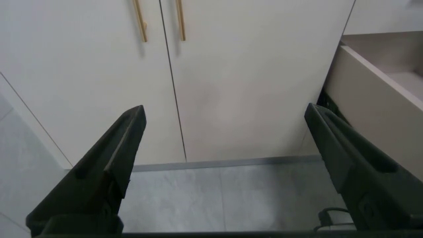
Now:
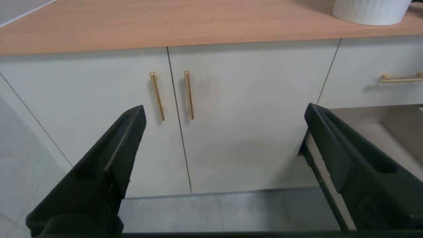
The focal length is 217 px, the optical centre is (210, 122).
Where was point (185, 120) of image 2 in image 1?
[175, 48]
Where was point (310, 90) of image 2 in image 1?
[337, 2]
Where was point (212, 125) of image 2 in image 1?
[210, 57]
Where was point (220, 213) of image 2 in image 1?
[220, 188]
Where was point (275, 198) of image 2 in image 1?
[285, 171]
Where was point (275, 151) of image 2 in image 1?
[288, 100]
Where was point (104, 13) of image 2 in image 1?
out of view
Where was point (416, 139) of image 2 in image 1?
out of view
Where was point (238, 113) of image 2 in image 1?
[243, 37]
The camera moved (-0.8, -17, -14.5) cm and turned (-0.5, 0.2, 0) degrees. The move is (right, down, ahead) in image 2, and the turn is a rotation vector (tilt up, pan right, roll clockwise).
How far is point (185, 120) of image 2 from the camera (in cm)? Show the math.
Same point in image 1: (175, 48)
Lens distortion: small
Without the rotation = (175, 48) rotated by (0.5, -0.2, 0) degrees = (174, 46)
Shift in y = 46 - 120 = -74 px
Pixels from centre = 46 - 122 = -76 px
Depth = (focal length × move down - pixels from centre × move ahead) / shift = (217 × (-17) - (-76) × (-14.5)) / (-74) = (-3689 - 1102) / (-74) = -4791 / (-74) = 64.7 cm
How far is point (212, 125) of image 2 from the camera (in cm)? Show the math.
Same point in image 1: (210, 57)
Lens distortion: small
Without the rotation = (210, 57) rotated by (0.5, -0.2, 0) degrees = (209, 55)
Shift in y = 55 - 125 = -70 px
Pixels from centre = 55 - 122 = -67 px
Depth = (focal length × move down - pixels from centre × move ahead) / shift = (217 × (-17) - (-67) × (-14.5)) / (-70) = (-3689 - 971.5) / (-70) = -4660.5 / (-70) = 66.6 cm
